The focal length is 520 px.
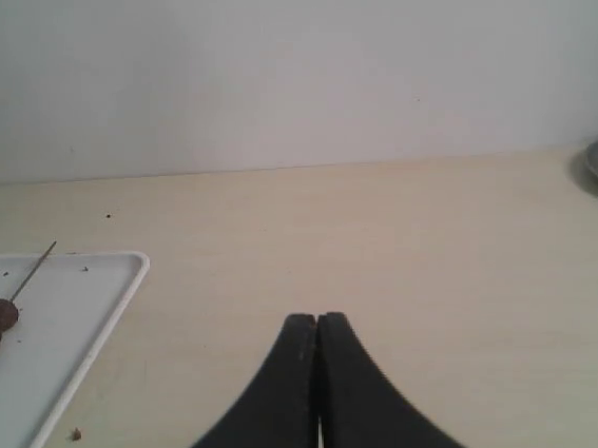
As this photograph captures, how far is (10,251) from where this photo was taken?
561 millimetres

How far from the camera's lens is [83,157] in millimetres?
679

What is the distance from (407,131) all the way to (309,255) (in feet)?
0.760

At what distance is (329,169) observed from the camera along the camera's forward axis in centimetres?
67.0

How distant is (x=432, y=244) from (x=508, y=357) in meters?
0.153

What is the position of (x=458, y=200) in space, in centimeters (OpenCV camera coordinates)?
(17.5, -2.6, 56.9)

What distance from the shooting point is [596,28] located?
21.71 inches

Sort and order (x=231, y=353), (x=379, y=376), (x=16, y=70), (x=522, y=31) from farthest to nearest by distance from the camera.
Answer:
(x=16, y=70) > (x=522, y=31) > (x=231, y=353) > (x=379, y=376)

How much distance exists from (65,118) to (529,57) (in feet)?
1.808

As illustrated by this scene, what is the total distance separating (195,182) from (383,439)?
2.043 ft

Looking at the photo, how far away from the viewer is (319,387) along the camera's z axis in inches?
3.90

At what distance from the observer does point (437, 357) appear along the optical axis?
37.4 cm

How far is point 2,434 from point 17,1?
0.448m

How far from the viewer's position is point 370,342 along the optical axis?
0.393 m

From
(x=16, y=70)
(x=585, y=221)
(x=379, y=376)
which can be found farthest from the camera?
(x=16, y=70)

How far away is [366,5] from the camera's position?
0.548 meters

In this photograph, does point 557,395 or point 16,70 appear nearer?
point 557,395

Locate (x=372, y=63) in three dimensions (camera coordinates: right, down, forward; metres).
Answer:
(0.084, -0.182, 0.585)

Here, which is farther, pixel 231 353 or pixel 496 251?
pixel 496 251

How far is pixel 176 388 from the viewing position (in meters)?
0.372

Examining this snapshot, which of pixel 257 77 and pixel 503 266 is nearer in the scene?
pixel 503 266

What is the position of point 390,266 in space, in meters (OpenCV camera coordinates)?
(0.084, 0.038, 0.474)

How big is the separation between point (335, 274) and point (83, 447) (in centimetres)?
23.5
